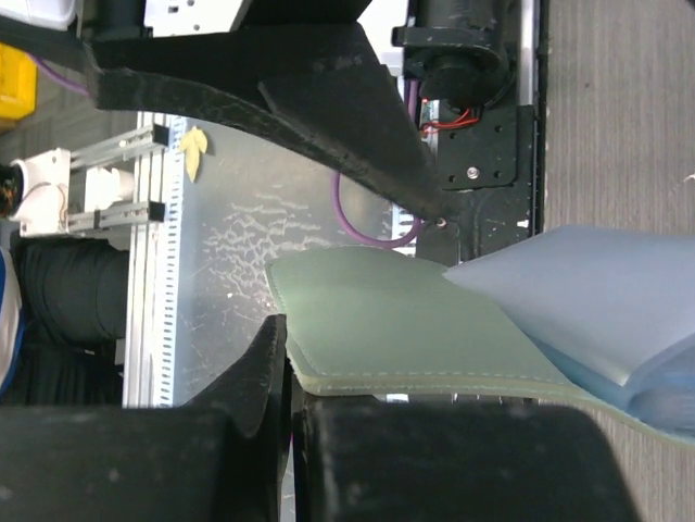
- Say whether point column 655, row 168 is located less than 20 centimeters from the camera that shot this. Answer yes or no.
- No.
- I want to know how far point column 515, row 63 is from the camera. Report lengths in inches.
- 16 inches.
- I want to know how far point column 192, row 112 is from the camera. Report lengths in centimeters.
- 14 centimeters.
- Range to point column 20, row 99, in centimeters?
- 264 centimeters.
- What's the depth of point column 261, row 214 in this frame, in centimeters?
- 57 centimeters.
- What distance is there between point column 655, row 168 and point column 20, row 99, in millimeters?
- 3294 millimeters.
